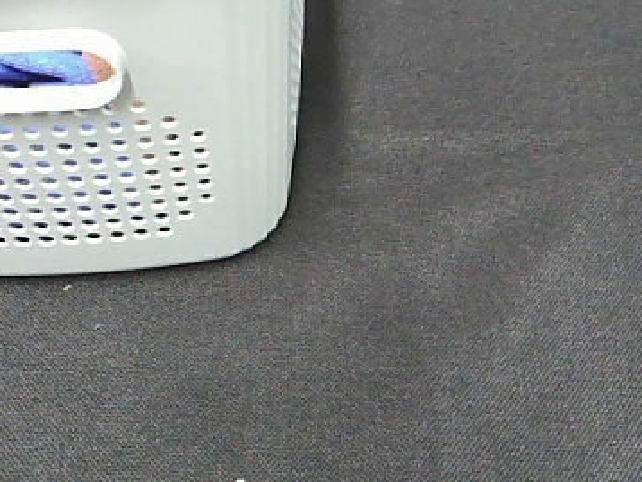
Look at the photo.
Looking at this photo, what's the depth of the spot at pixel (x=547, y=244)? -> 439 millimeters
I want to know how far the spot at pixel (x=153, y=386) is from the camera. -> 392 millimeters
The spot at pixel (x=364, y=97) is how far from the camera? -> 500 millimeters
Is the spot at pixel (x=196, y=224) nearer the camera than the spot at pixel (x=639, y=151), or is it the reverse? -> the spot at pixel (x=196, y=224)
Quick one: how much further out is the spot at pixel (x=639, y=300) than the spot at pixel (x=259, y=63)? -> 85 millimeters
